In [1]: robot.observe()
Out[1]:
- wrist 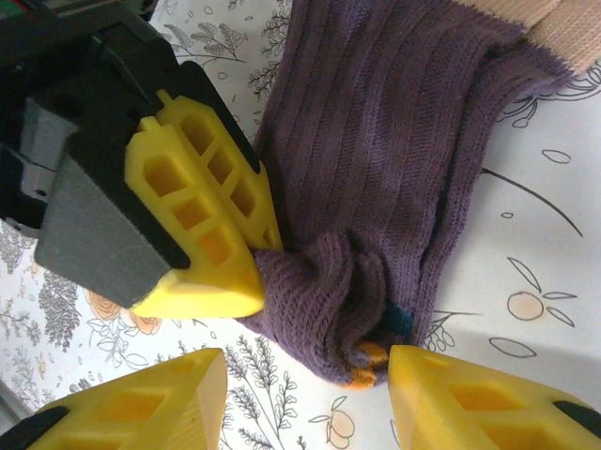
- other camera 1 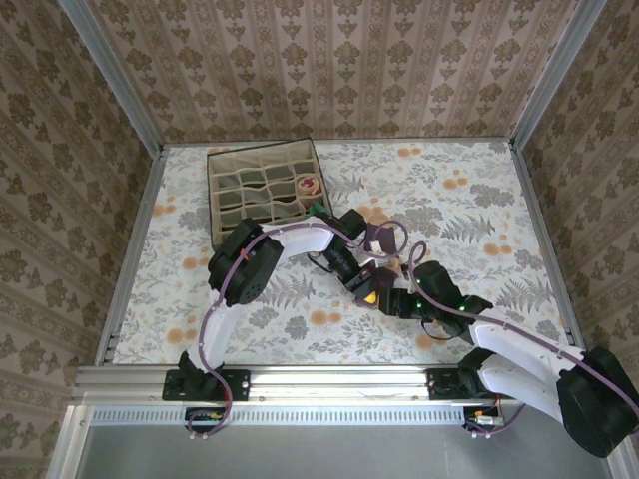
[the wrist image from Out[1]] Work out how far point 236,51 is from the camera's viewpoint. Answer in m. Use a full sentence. Seen from the camera, point 236,51 lies at a depth of 0.166 m.
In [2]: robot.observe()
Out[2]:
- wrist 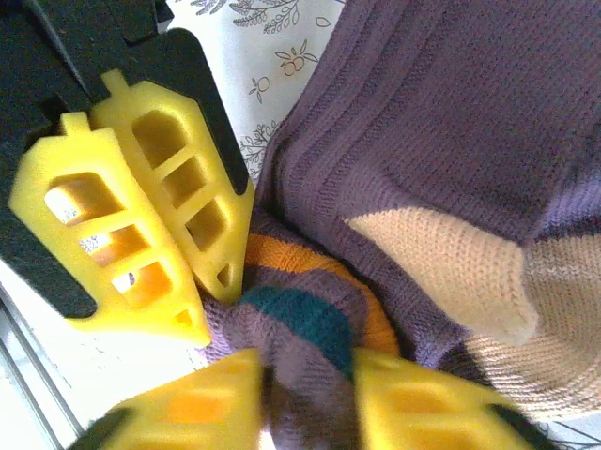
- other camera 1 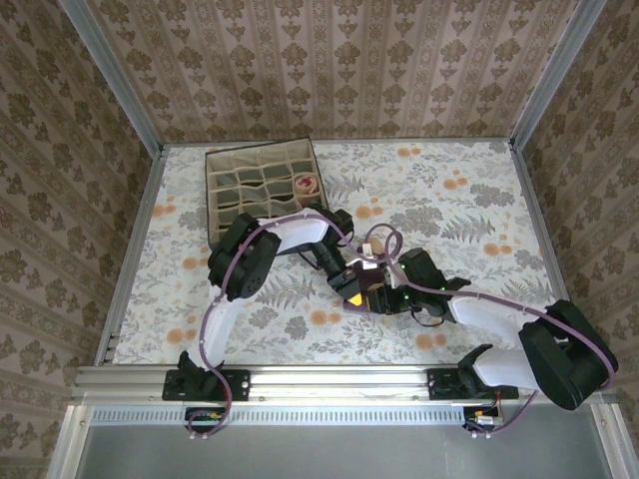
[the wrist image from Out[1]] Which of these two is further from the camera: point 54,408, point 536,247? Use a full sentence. Of point 54,408 and point 536,247, the one with the larger depth is point 536,247.
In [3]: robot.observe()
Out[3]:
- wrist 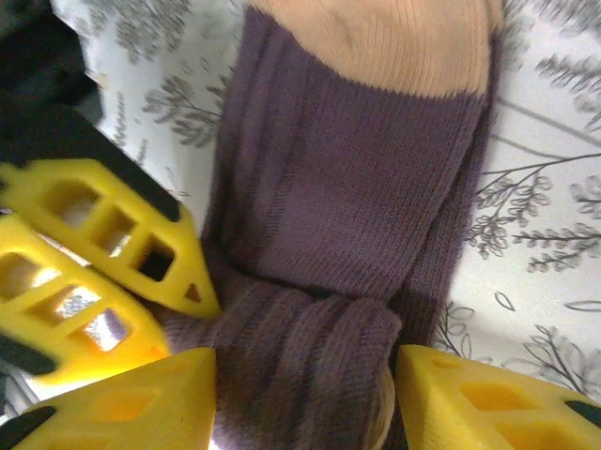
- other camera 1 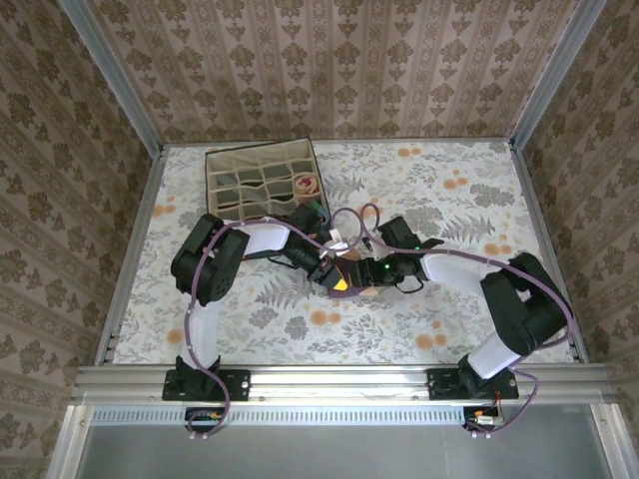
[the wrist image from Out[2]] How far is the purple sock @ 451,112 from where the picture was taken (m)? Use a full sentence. The camera is separated from the purple sock @ 451,112 by 0.088 m.
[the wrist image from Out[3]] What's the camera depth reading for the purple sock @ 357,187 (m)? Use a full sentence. From where the picture was taken, the purple sock @ 357,187 is about 0.105 m away.
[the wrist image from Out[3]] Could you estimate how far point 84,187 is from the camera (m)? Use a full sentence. From the lens, point 84,187 is about 0.087 m away.
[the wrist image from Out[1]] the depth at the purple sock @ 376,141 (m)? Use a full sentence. The estimated depth of the purple sock @ 376,141 from the camera is 0.115 m.
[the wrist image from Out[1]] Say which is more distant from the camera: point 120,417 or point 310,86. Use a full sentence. Between point 120,417 and point 310,86, the object deeper in the scene is point 310,86.
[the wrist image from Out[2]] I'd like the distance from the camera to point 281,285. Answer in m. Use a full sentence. In camera coordinates, point 281,285 has a depth of 0.096 m.
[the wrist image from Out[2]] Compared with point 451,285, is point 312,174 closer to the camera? no
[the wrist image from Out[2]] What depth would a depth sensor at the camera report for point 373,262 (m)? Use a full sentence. Point 373,262 has a depth from the camera of 0.098 m.
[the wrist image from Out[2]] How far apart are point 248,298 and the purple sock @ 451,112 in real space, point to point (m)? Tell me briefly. Straight-line distance, point 248,298 to the purple sock @ 451,112: 0.068 m.
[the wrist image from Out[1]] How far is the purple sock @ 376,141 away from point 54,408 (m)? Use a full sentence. Measured point to point, the purple sock @ 376,141 and point 54,408 are 0.103 m apart.
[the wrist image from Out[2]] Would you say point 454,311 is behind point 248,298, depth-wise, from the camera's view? no
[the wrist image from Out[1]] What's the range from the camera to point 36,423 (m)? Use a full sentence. The distance between the lens and point 36,423 is 0.059 m.
